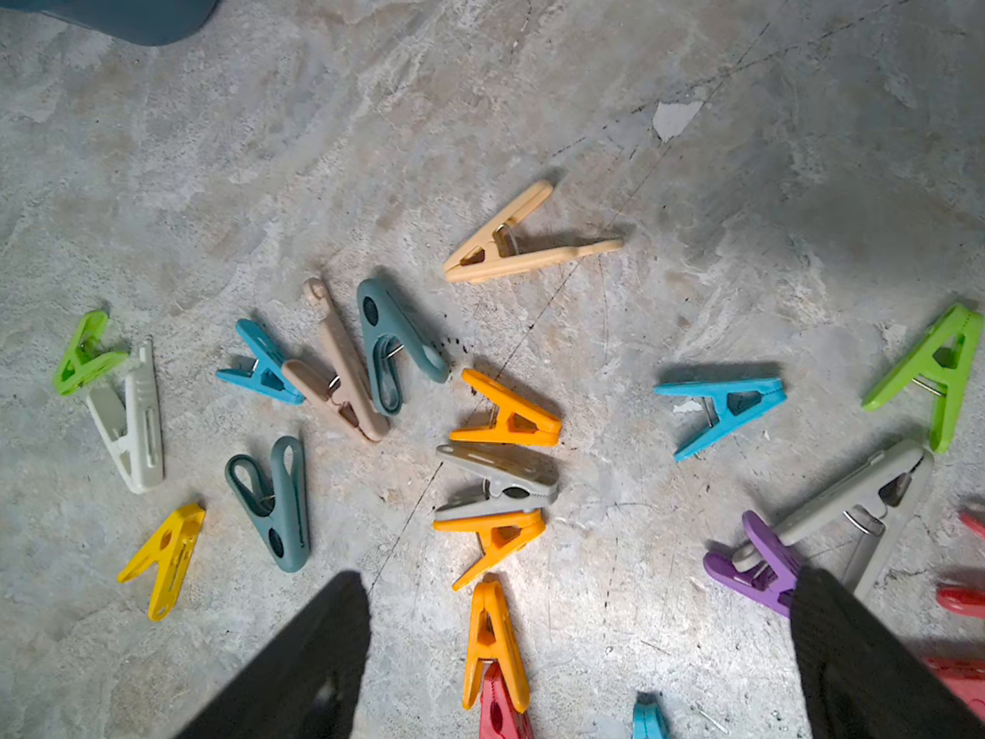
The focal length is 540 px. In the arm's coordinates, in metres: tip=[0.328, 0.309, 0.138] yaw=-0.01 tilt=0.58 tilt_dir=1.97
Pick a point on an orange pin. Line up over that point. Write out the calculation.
Orange pin: at (506, 419)
Where the gripper would land: (645, 449)
Error right in the picture ≈ -0.057 m
Error up in the picture ≈ 0.010 m
Picture right, in the arm's axes = (cos(yaw), sin(yaw)) = (cos(-0.01), sin(-0.01)) = (1.000, -0.010)
Picture up, in the arm's axes = (-sin(yaw), cos(yaw)) = (0.010, 1.000)
Move = error right × picture right + error up × picture up = -0.057 × (1.000, -0.010) + 0.010 × (0.010, 1.000) = (-0.057, 0.011) m
New position = tip + move = (0.328, 0.309) + (-0.057, 0.011) = (0.271, 0.320) m
Distance to move = √((-0.057)² + 0.011²) = 0.058 m
Lined up before moving (within 0.02 m)? 0.058 ≥ 0.02, so no
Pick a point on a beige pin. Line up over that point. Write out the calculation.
Beige pin: at (484, 244)
Where the gripper would land: (645, 449)
Error right in the picture ≈ -0.065 m
Error up in the picture ≈ 0.079 m
Picture right, in the arm's axes = (cos(yaw), sin(yaw)) = (cos(-0.01), sin(-0.01)) = (1.000, -0.010)
Picture up, in the arm's axes = (-sin(yaw), cos(yaw)) = (0.010, 1.000)
Move = error right × picture right + error up × picture up = -0.065 × (1.000, -0.010) + 0.079 × (0.010, 1.000) = (-0.064, 0.080) m
New position = tip + move = (0.328, 0.309) + (-0.064, 0.080) = (0.264, 0.389) m
Distance to move = √((-0.064)² + 0.080²) = 0.102 m
Lined up before moving (within 0.02 m)? 0.102 ≥ 0.02, so no
